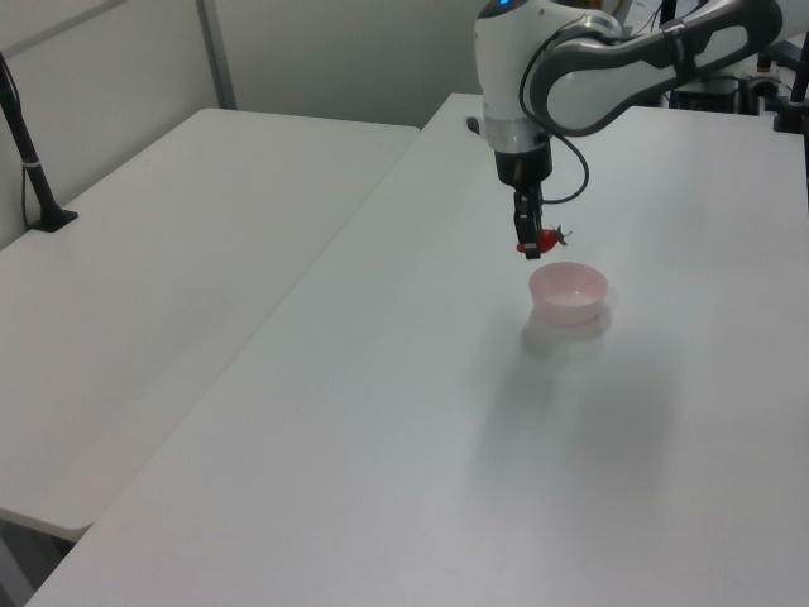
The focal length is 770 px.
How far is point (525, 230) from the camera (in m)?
1.035
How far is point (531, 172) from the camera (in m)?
1.006
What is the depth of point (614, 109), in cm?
83.5
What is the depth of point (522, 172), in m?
1.006
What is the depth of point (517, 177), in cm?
101.3
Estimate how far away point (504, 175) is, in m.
1.022
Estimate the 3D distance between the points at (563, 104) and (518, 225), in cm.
22.6
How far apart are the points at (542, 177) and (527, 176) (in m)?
0.022
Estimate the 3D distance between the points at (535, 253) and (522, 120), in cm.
20.9
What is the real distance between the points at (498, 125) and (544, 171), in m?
0.094
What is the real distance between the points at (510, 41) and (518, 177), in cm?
18.5
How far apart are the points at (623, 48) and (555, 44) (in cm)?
8.6
